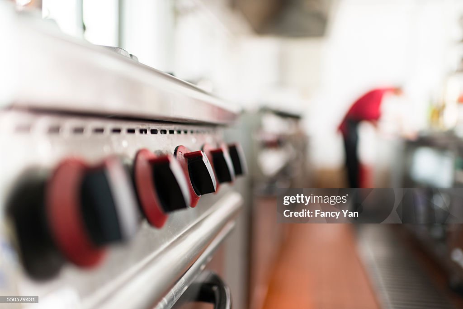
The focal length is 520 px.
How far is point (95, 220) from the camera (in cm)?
34.1
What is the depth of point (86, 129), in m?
0.384
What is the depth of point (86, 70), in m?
0.359
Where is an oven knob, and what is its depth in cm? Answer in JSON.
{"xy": [90, 208], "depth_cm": 33.8}
